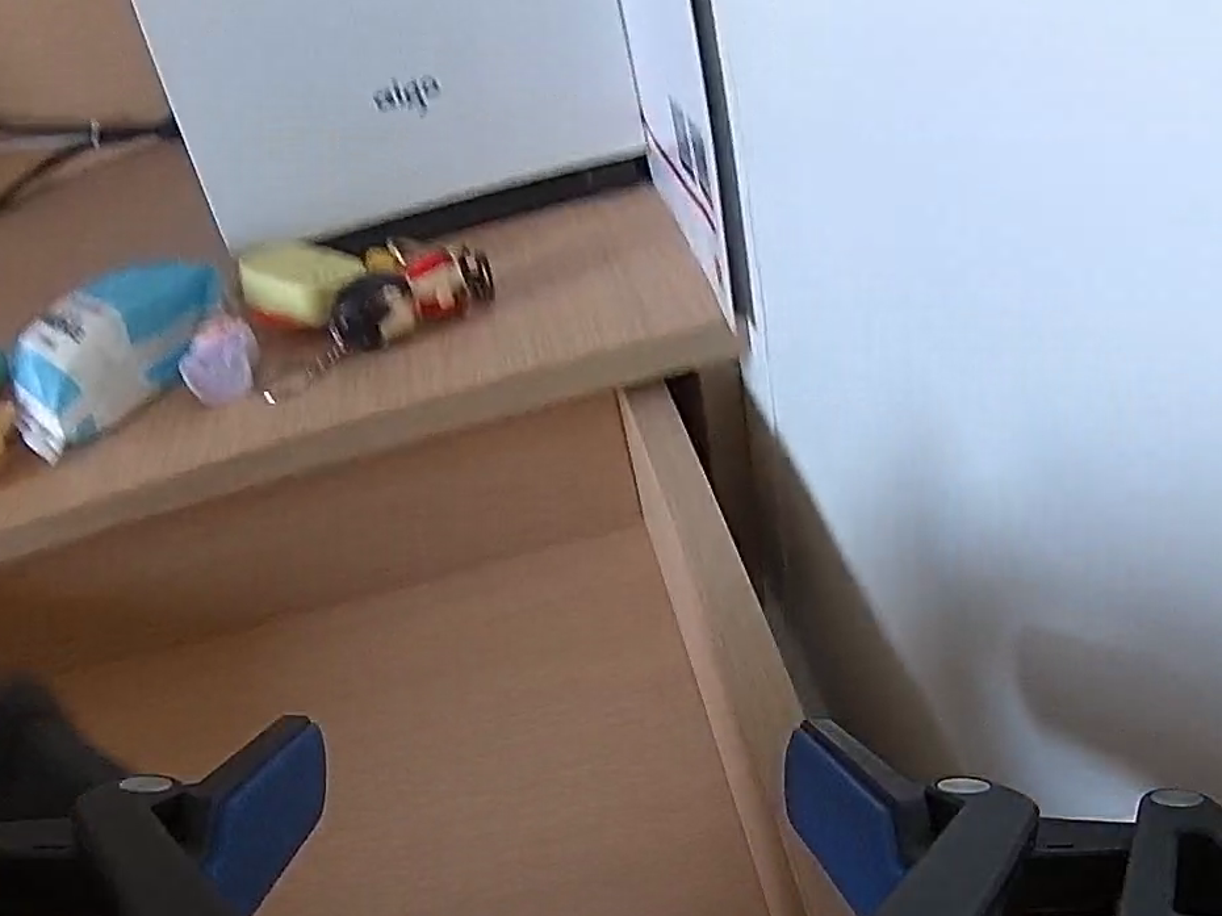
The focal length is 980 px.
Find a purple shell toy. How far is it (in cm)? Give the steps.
Position in the image: (220, 360)
Endpoints: (195, 396), (252, 332)
Size in pixels = √((252 − 195)² + (396 − 332)²) = 86 px
True size ≈ 3.6 cm
Distance = focal length × true size / size in pixels = 980 × 3.6 / 86 = 41.0 cm
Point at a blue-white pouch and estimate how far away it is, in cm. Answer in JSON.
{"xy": [105, 360], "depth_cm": 39.4}
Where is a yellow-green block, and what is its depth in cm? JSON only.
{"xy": [296, 281], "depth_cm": 40.4}
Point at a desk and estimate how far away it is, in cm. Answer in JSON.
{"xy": [513, 354], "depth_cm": 36.5}
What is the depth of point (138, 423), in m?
0.402
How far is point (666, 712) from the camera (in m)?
0.377
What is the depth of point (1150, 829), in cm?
7.6
